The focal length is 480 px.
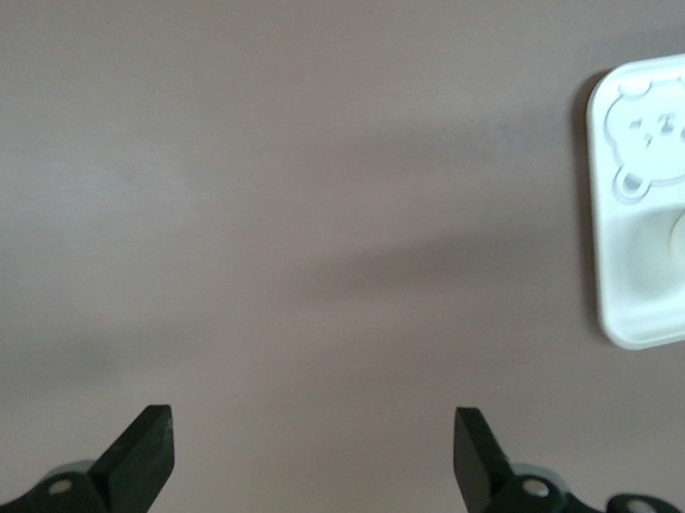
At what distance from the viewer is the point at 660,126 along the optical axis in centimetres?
36.5

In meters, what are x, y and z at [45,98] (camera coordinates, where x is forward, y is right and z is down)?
(0.318, -0.200, -0.107)

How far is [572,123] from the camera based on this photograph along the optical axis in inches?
14.19

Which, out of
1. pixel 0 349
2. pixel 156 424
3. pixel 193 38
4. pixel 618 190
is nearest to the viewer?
pixel 156 424

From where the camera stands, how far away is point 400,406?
38.6 centimetres

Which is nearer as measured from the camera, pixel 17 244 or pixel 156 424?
pixel 156 424

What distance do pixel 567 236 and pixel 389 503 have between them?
26.4cm

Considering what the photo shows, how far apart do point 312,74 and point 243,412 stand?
25.9 cm

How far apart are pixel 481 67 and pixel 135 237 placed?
0.915ft

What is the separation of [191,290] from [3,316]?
0.134 m

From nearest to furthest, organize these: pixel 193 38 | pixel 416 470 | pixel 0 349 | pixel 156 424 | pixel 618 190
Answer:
pixel 156 424
pixel 193 38
pixel 0 349
pixel 618 190
pixel 416 470

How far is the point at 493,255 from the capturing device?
14.64 inches

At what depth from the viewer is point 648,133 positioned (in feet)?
1.198

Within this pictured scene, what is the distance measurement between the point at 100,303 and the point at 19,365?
7.6 centimetres

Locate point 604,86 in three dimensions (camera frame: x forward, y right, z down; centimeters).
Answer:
(34.9, 19.3, -12.5)

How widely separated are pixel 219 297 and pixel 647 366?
36.0 cm

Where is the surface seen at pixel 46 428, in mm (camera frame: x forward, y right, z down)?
(359, -223, 130)

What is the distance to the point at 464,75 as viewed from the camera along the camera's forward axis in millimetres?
345

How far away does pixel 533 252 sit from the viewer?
0.375 meters

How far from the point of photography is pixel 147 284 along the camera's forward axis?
348 millimetres

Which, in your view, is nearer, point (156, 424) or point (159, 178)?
point (156, 424)

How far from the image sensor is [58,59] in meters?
0.315

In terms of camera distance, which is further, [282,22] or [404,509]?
[404,509]
